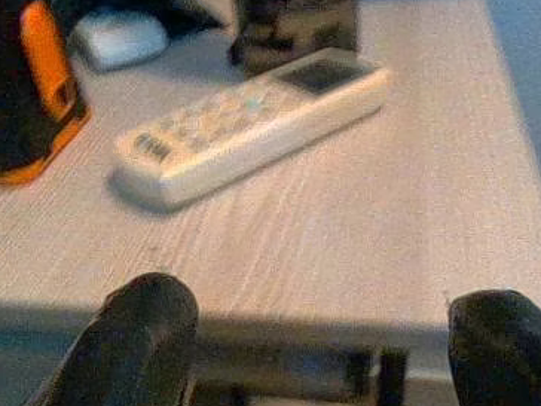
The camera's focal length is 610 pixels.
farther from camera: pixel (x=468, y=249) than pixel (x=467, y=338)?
yes

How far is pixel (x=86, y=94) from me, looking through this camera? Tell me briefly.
Relative to the camera, pixel (x=86, y=94) sits at a depth of 0.408 m.

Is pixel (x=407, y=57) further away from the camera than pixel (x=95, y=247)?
yes

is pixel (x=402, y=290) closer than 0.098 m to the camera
no

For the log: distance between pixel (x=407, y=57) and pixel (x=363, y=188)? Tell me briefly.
Pixel (x=407, y=57) and pixel (x=363, y=188) are 0.150 m apart.

